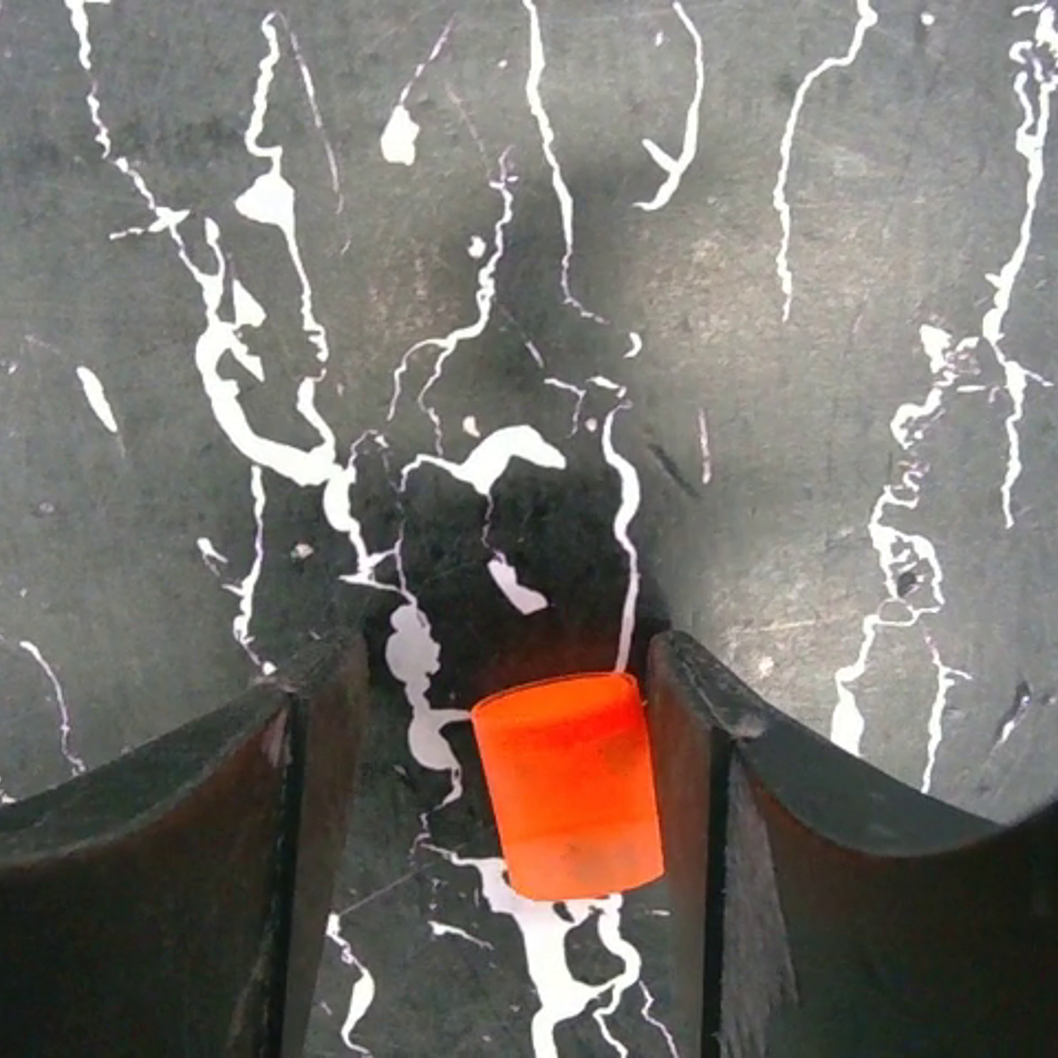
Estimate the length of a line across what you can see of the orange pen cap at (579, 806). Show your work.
Actual size ≈ 3.3 cm
Opposite edges: (551, 680), (599, 895)
Size in pixels = sqrt((599 - 551)^2 + (895 - 680)^2) = 220 px
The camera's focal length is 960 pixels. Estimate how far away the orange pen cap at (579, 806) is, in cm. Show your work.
Distance from the camera = focal length * actual size / size in pixels = 960 * 3.3 / 220 = 14.4 cm
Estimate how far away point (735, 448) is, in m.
0.146
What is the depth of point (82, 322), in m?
0.140
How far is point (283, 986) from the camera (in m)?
0.098
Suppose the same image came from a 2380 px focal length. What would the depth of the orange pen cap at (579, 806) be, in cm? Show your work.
Distance from the camera = focal length * actual size / size in pixels = 2380 * 3.3 / 220 = 35.7 cm
